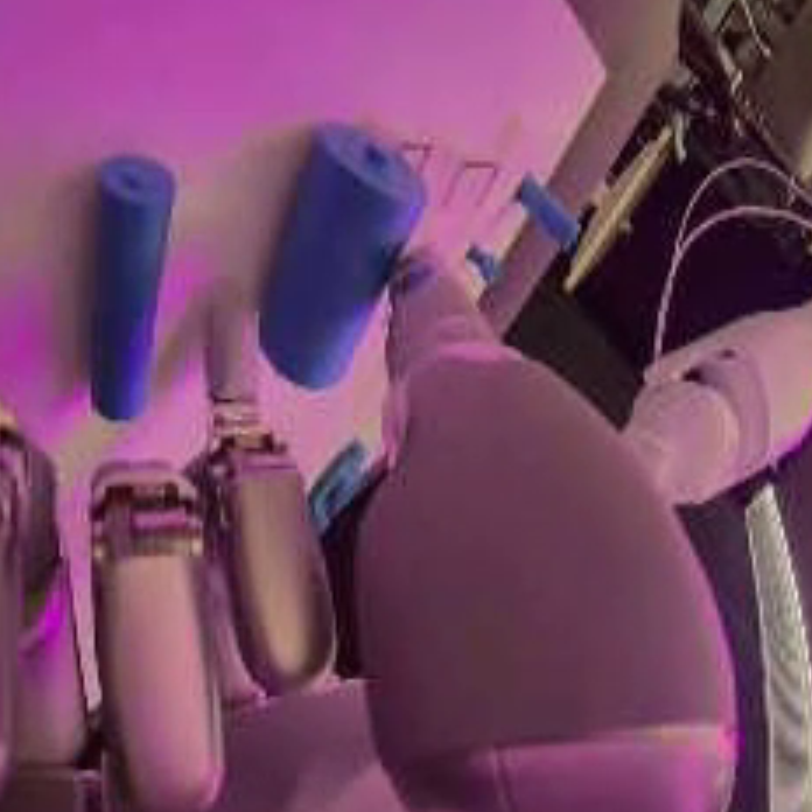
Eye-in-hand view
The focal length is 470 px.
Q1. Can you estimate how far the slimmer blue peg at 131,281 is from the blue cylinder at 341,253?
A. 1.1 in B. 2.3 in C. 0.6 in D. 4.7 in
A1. B

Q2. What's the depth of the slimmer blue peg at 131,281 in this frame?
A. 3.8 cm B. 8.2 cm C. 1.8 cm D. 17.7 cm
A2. B

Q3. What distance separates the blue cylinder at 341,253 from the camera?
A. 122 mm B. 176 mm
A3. A

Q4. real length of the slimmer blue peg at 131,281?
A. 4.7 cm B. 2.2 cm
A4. A

